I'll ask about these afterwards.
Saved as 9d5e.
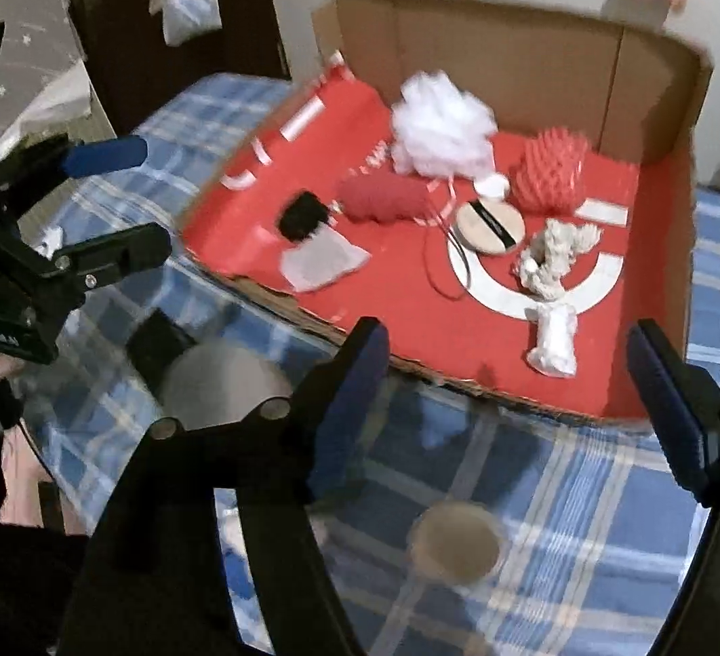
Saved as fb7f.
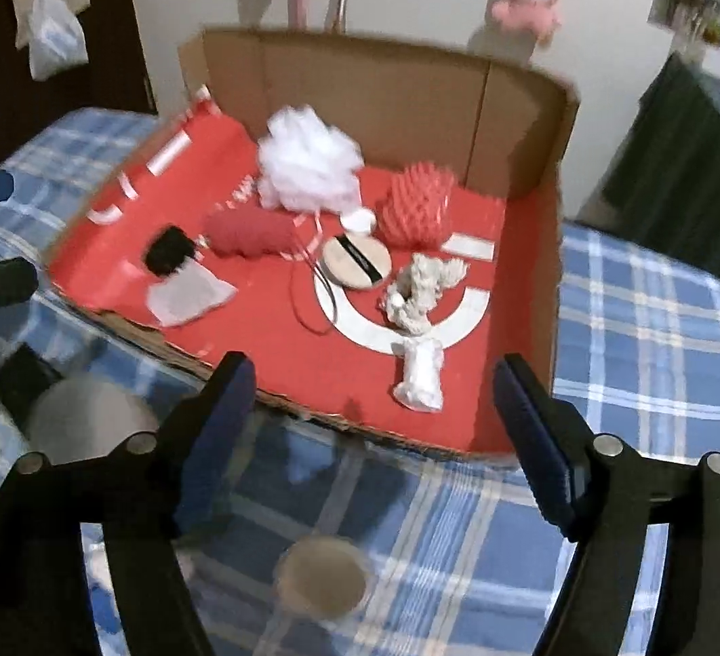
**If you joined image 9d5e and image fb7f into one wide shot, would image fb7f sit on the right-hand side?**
yes

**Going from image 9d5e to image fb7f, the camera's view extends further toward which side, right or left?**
right

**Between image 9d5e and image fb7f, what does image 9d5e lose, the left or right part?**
right

